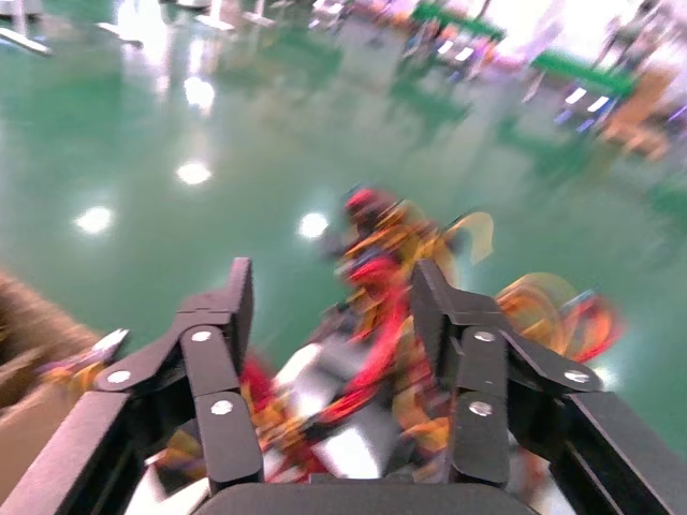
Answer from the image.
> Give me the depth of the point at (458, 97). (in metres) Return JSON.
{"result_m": 5.05}
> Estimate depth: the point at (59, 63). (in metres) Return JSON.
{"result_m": 3.17}
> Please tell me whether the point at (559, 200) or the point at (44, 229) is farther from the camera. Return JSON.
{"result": "point at (559, 200)"}
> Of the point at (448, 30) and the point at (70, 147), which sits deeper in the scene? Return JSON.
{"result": "point at (448, 30)"}
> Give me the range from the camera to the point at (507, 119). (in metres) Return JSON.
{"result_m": 4.85}
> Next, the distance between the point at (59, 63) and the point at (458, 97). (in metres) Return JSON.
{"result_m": 3.74}
